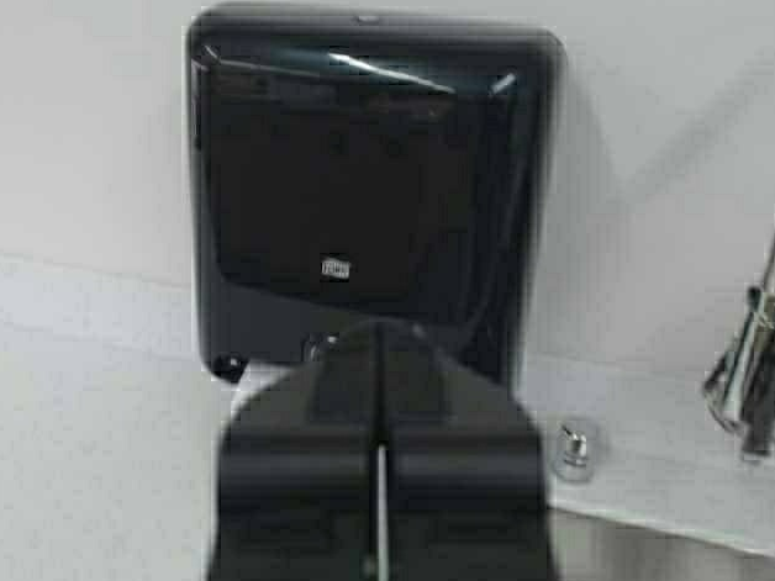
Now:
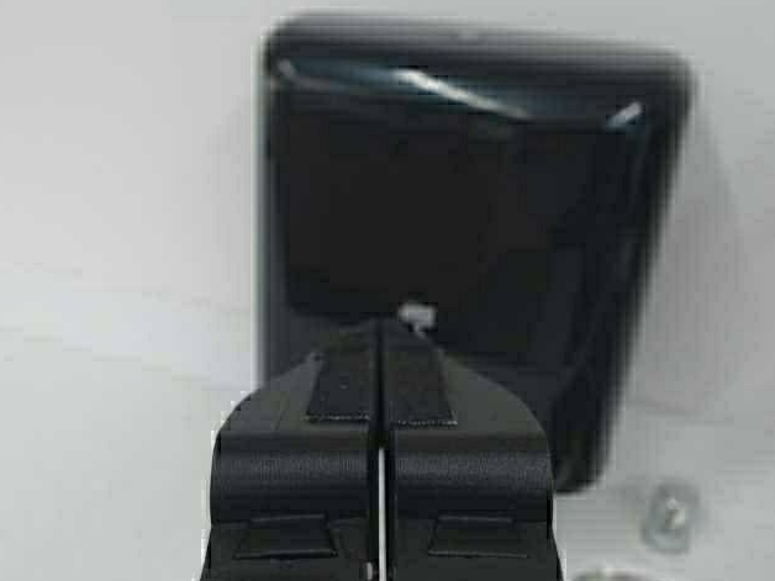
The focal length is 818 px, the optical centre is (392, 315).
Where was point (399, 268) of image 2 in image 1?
[317, 228]
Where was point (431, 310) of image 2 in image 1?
[345, 265]
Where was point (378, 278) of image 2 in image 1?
[299, 238]
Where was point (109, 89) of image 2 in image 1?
[45, 78]
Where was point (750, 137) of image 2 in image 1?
[626, 106]
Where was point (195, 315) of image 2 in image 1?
[136, 289]
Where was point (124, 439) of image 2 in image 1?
[72, 406]
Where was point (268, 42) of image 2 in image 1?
[189, 31]
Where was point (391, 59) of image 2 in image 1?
[302, 41]
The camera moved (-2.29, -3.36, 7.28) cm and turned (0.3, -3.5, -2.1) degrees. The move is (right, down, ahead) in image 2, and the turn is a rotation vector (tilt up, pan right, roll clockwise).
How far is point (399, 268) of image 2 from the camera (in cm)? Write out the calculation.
Match in image 1: (317, 228)
Lens distortion: small
With the camera's turn undone = (317, 228) rotated by (-0.3, 3.5, 2.1) degrees = (370, 231)
Shift in y = 231 - 268 = -37 px
Pixels from centre = 231 - 315 = -84 px
Depth = (focal length * move down - pixels from centre * move ahead) / shift = (818 * (-3.36) - (-84) * 7.28) / (-37) = (-2748.48 - (-611.52)) / (-37) = -2136.96 / (-37) = 57.8 cm
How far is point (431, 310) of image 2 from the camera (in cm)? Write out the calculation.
Match in image 1: (345, 265)
Lens distortion: small
With the camera's turn undone = (345, 265) rotated by (-0.3, 3.5, 2.1) degrees = (397, 269)
Shift in y = 269 - 310 = -41 px
Pixels from centre = 269 - 315 = -46 px
Depth = (focal length * move down - pixels from centre * move ahead) / shift = (818 * (-3.36) - (-46) * 7.28) / (-41) = (-2748.48 - (-334.88)) / (-41) = -2413.6 / (-41) = 58.9 cm
